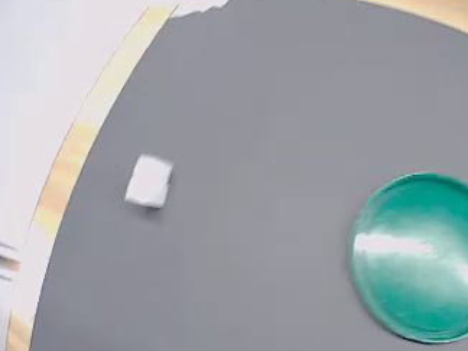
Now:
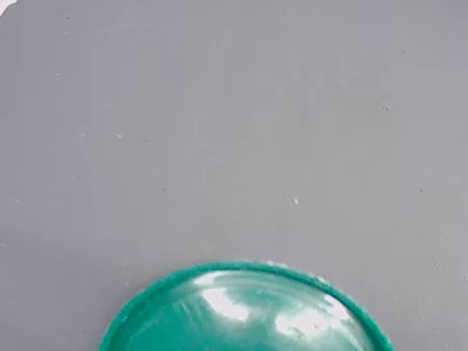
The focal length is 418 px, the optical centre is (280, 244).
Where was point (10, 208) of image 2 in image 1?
[288, 138]
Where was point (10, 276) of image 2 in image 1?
[286, 176]
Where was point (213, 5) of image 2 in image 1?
[405, 60]
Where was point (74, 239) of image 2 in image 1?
[345, 158]
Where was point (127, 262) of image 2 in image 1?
[380, 172]
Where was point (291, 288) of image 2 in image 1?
[458, 189]
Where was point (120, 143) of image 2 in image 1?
[371, 118]
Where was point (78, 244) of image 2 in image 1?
[348, 161]
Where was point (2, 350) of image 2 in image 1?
[260, 225]
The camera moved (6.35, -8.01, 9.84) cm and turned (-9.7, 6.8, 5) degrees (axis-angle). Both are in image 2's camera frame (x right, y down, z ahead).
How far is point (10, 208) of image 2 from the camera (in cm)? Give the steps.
Same point in image 1: (288, 138)
Lens distortion: too large to triangulate
Depth by eye ~ 10.5 cm
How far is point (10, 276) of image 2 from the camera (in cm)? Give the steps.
Same point in image 1: (286, 176)
Lens distortion: too large to triangulate
Depth by eye ~ 10.4 cm
